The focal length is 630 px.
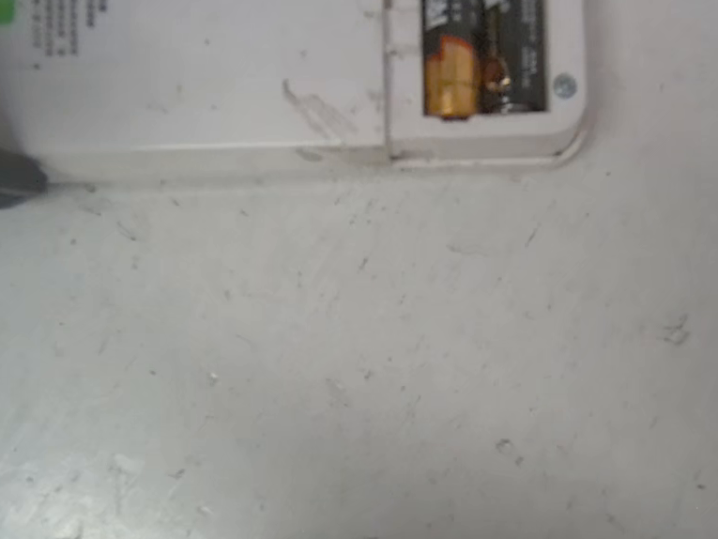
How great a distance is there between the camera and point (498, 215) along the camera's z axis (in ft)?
0.38

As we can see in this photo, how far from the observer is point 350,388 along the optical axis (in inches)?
4.48

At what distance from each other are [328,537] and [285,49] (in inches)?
3.20

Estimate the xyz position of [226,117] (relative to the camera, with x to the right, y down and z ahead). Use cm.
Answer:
(-2.2, -2.4, 11.5)

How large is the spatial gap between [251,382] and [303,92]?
0.162ft

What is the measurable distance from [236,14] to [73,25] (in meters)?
0.03

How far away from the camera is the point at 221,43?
0.384ft

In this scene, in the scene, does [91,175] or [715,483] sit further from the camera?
[91,175]

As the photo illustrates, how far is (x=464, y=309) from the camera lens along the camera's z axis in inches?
4.49

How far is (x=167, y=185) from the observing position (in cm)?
12.5

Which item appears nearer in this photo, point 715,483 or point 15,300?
point 715,483

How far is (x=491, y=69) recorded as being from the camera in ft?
0.38

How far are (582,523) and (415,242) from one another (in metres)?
0.06

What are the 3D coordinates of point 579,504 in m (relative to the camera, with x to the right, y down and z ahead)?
(0.040, 0.040, 0.105)

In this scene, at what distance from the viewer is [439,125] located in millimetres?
113

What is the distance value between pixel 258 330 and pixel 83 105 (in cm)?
4.7

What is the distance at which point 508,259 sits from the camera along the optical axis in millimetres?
115

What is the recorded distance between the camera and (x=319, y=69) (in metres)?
0.12

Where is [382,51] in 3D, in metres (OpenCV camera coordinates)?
(0.005, -0.035, 0.115)
